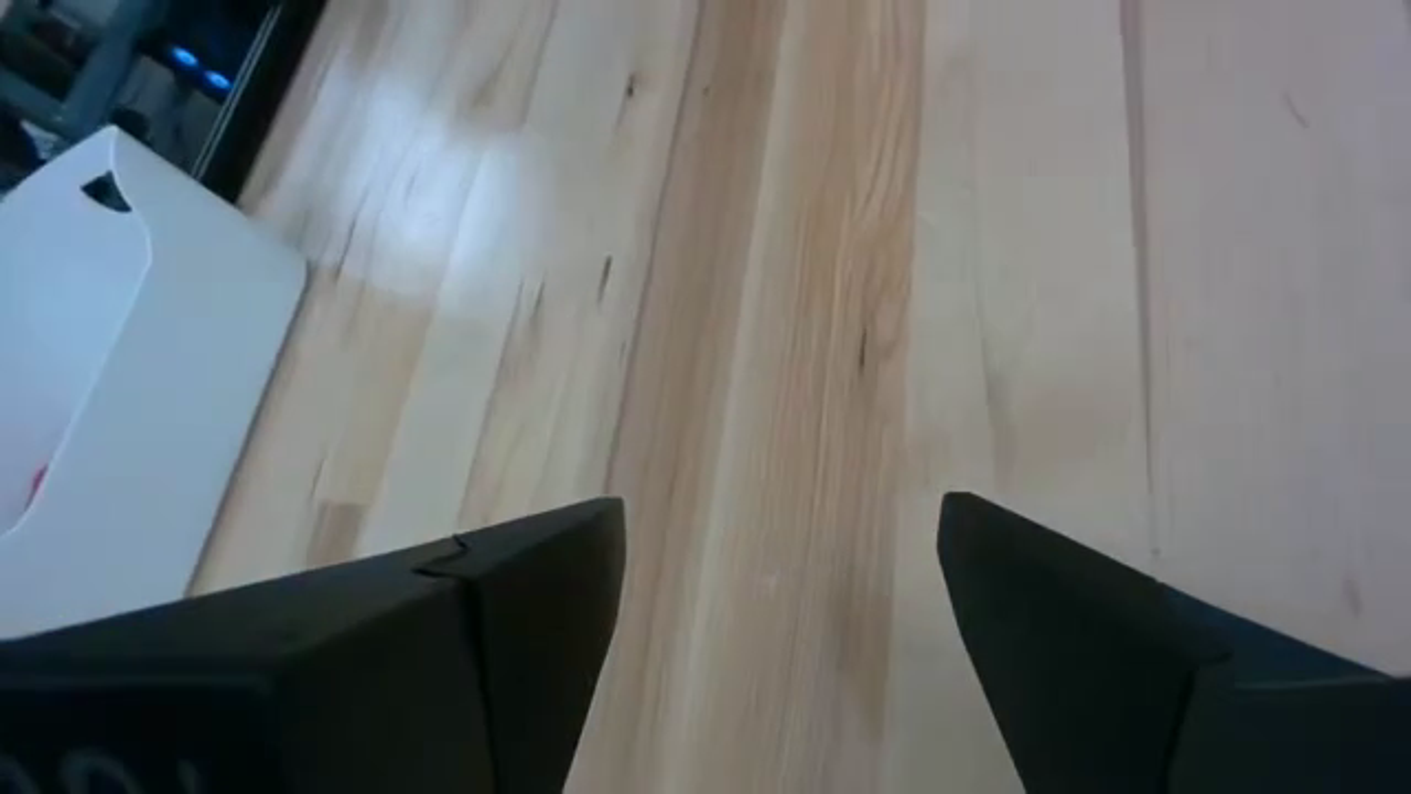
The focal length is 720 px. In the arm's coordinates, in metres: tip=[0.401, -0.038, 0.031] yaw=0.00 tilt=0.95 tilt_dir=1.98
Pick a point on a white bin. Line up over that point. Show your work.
White bin: at (148, 283)
Going straight down, the gripper lands at: (865, 586)
Error right in the picture ≈ -0.246 m
Error up in the picture ≈ 0.132 m
Picture right, in the arm's axes = (cos(yaw), sin(yaw)) = (cos(0.00), sin(0.00)) = (1.000, 0.000)
Picture up, in the arm's axes = (-sin(yaw), cos(yaw)) = (0.000, 1.000)
Move = error right × picture right + error up × picture up = -0.246 × (1.000, 0.000) + 0.132 × (0.000, 1.000) = (-0.246, 0.132) m
Goal = tip + move = (0.401, -0.038) + (-0.246, 0.132) = (0.155, 0.094) m
Length of the move = √((-0.246)² + 0.132²) = 0.279 m
Lined up to begin with (within 0.02 m)? 0.279 ≥ 0.02, so no
